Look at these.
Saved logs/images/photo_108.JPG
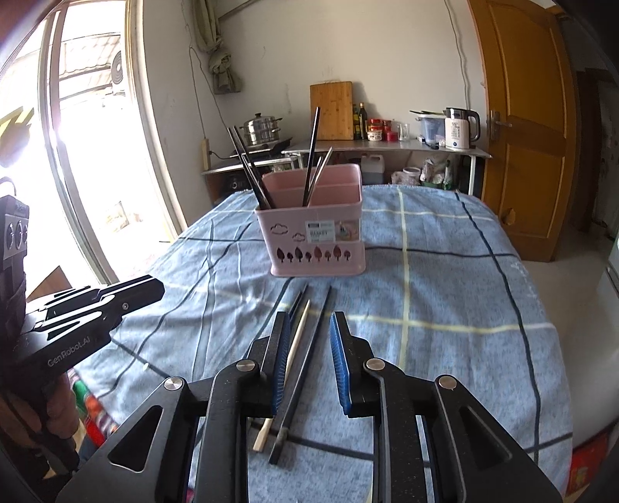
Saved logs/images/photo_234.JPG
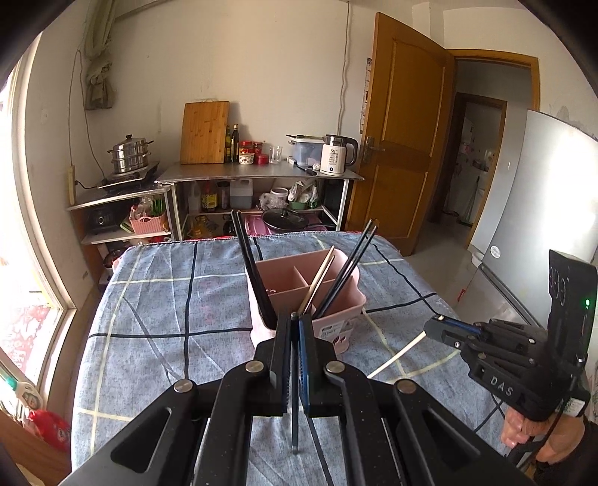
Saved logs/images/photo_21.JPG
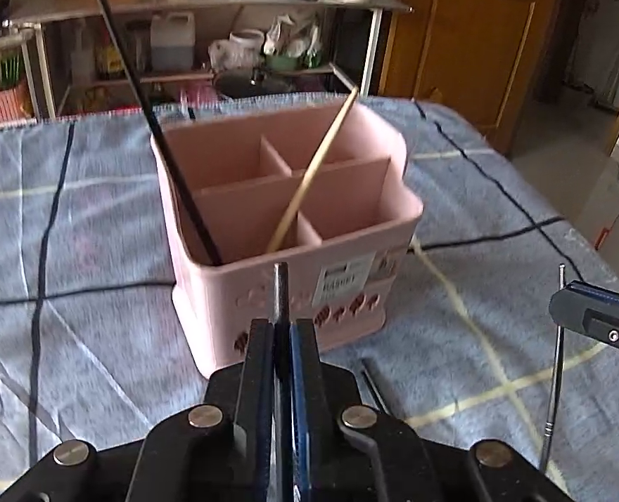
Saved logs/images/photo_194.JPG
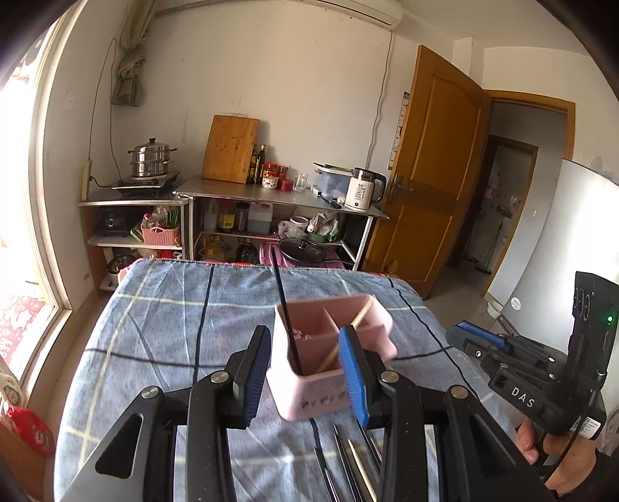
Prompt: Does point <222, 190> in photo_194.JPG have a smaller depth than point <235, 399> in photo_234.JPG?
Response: no

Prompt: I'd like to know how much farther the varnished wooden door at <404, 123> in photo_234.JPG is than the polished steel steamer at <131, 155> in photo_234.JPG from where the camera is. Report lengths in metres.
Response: 0.277

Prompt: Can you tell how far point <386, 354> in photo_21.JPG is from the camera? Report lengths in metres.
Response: 0.308

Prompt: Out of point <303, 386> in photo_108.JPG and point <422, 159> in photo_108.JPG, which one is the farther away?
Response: point <422, 159> in photo_108.JPG

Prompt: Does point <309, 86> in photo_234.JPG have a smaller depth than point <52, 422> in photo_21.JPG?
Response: no

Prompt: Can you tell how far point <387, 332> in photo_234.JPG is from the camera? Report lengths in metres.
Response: 0.388

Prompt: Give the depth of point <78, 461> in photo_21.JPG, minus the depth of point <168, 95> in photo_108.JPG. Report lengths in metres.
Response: -1.005

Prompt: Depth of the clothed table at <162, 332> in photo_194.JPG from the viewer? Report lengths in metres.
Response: 0.354

